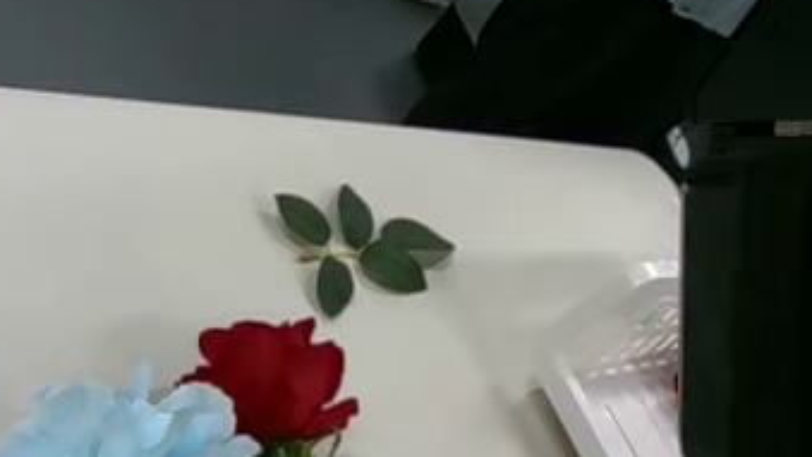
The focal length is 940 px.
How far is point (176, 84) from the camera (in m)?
1.785
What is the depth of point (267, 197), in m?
0.623
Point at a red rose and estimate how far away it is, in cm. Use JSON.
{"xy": [271, 384], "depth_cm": 45.8}
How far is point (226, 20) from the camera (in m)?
2.008
